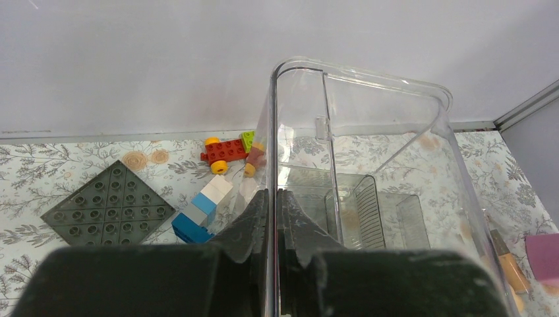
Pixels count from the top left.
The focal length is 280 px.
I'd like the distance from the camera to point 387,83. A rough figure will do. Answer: 23 centimeters.
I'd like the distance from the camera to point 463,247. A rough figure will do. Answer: 22 centimeters.
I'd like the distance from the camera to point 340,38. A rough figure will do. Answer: 40 centimeters.
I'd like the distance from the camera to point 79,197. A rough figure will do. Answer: 42 centimeters.
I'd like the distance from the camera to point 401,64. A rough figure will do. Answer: 47 centimeters.
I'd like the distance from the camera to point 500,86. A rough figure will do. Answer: 61 centimeters.
